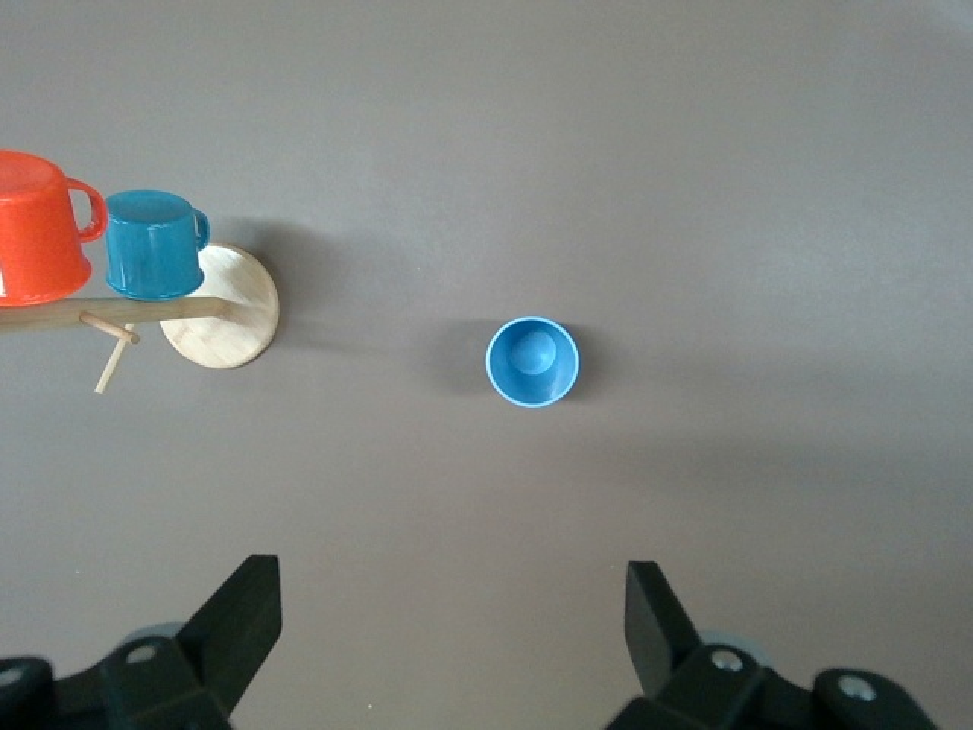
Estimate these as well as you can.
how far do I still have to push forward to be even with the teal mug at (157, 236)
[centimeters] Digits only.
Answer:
31.7
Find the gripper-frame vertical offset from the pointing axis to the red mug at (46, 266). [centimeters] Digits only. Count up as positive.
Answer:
10.9
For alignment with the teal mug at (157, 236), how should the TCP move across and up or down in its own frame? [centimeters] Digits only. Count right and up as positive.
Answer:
[-25.8, 14.3]
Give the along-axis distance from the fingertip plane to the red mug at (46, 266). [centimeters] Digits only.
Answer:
20.3
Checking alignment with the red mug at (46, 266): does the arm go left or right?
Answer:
left
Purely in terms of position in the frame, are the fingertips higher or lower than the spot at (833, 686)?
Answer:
higher
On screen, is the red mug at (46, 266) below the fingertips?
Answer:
no
